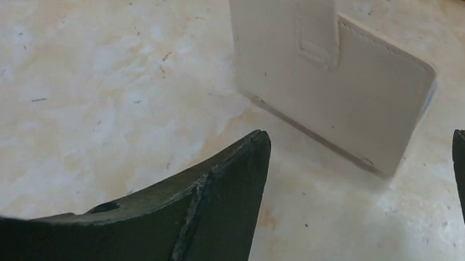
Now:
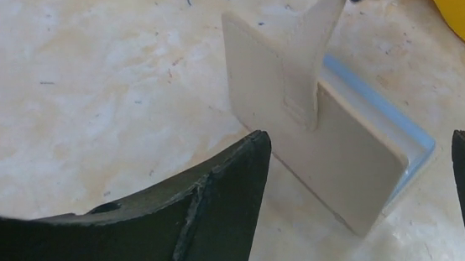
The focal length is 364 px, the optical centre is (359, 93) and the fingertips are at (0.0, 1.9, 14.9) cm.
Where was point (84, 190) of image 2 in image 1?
[104, 194]
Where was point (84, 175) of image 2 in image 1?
[101, 180]
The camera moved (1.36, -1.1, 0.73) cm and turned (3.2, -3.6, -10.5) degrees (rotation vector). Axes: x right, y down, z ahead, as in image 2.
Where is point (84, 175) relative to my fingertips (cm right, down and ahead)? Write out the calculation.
In image 1: (101, 180)
Lens distortion: small
With the camera's turn undone = (101, 180) rotated by (-3.2, 3.6, 10.5) degrees = (118, 152)
Disparity in x = 118 - 84 = 34 px
Pixels from centre = 118 - 359 = -241 px
Depth = (focal length · move right - pixels from centre · move ahead) / disparity = (364 · 1.36 - (-241) · 0.73) / 34 = (495.04 - (-175.93)) / 34 = 670.97 / 34 = 19.7 cm
Right of the camera ≈ -15.1 cm
Down from the camera ≈ 4.5 cm
Offset = (right, down, depth) - fingertips = (-15.1, 4.5, 19.7) - (0.0, 1.9, 14.9) = (-15.1, 2.6, 4.8) cm
Between the fingers? no
